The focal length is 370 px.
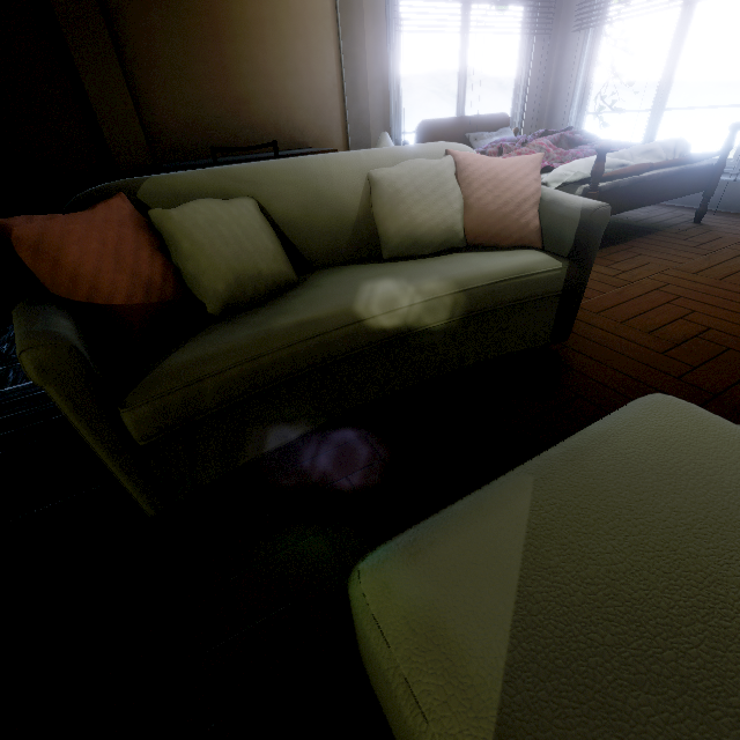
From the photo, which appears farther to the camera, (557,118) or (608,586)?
(557,118)

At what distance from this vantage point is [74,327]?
2.94ft

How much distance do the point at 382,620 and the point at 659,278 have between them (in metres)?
2.85

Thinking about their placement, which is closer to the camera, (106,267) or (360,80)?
(106,267)

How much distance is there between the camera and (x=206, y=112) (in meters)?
3.22

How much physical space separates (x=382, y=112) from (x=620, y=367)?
3.66 metres

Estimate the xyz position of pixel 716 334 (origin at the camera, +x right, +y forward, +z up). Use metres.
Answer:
(1.72, 1.83, 0.17)

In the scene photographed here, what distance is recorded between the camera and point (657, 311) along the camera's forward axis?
2070 millimetres

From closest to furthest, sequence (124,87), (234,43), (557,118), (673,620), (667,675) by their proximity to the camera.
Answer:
1. (667,675)
2. (673,620)
3. (124,87)
4. (234,43)
5. (557,118)

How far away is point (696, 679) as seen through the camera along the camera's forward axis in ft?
1.55

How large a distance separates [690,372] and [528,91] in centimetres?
468

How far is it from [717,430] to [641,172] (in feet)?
8.78

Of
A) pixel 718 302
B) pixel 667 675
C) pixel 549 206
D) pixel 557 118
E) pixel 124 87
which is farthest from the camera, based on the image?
pixel 557 118

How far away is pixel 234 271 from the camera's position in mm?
1227

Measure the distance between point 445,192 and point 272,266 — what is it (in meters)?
0.81

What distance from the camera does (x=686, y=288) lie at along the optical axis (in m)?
2.29

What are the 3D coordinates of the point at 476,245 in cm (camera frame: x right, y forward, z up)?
(49, 169, 57)

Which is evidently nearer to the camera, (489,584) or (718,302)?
(489,584)

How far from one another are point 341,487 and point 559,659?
81cm

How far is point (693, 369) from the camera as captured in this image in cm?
162

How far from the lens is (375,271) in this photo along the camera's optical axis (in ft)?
4.97

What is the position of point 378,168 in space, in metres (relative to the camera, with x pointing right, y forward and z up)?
(0.04, 1.59, 0.87)

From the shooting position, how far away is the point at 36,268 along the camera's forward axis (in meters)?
0.94
